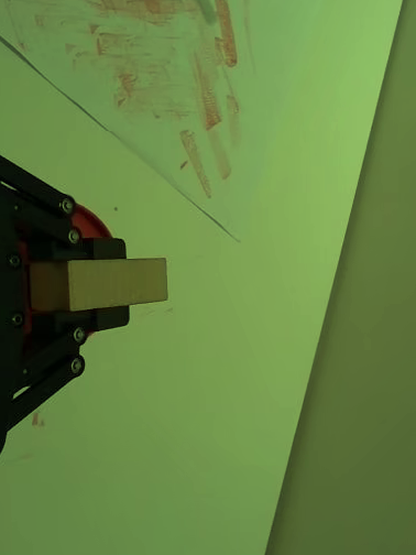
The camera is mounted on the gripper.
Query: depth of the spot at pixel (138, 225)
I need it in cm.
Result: 22.8 cm
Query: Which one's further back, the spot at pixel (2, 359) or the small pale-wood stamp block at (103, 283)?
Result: the small pale-wood stamp block at (103, 283)
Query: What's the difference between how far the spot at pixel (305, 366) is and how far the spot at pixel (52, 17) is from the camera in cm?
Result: 16.1 cm
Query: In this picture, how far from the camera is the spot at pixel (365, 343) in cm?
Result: 36.1 cm
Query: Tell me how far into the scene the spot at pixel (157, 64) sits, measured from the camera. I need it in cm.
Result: 23.4 cm
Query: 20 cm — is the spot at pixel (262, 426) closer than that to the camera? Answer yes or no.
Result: no
